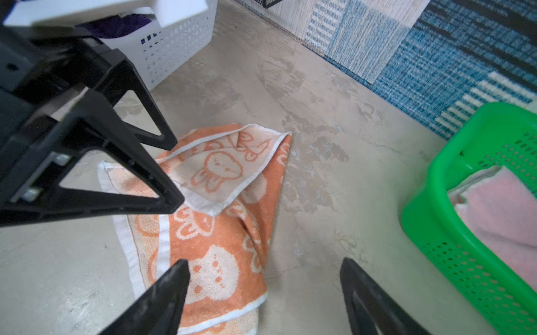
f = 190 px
1. Am I to the right of the white basket seen at (x=157, y=49), meaning I should slide left?
yes
2. Before grasping, in my camera's picture, do I need to go up or down to point straight at the green basket seen at (x=468, y=272)?
Down, as the camera sees it.
3. need to line the fingers up with the green basket seen at (x=468, y=272), which way, left or right?
Right, as far as I can tell.
